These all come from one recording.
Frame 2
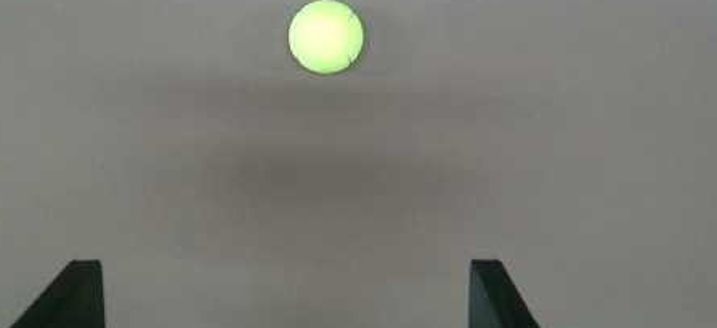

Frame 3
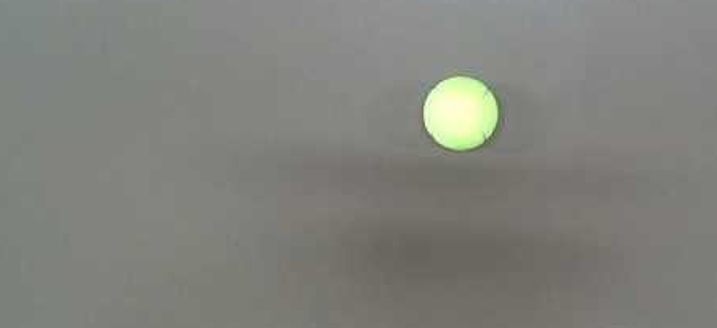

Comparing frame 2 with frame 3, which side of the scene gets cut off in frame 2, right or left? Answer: left
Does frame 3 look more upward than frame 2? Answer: yes
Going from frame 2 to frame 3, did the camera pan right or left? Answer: left
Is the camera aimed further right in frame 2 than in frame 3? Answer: yes
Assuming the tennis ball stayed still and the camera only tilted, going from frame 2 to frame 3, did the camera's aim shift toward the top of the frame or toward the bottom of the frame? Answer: toward the top of the frame
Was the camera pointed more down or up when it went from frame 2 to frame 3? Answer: up
